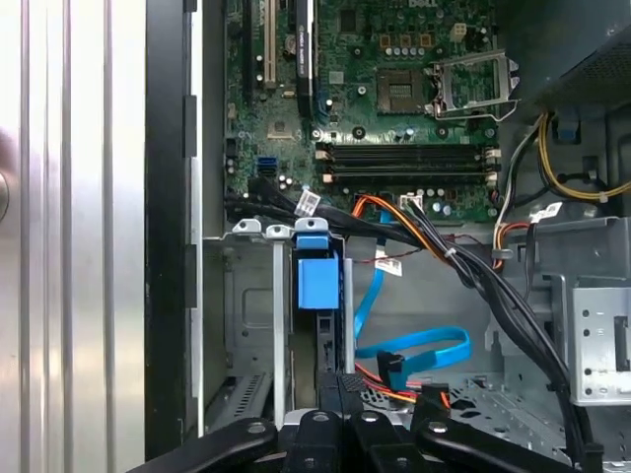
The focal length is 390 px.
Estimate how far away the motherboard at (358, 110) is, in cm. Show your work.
Real size ≈ 23.4 cm
Opposite edges: (225, 109), (492, 112)
Apparent size = sqrt((492 - 225)^2 + (112 - 109)^2) = 267 px
Distance = focal length * real size / apparent size = 390 * 23.4 / 267 = 34.2 cm
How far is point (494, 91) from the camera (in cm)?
34.5
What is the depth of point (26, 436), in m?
0.359
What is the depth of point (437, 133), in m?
0.350
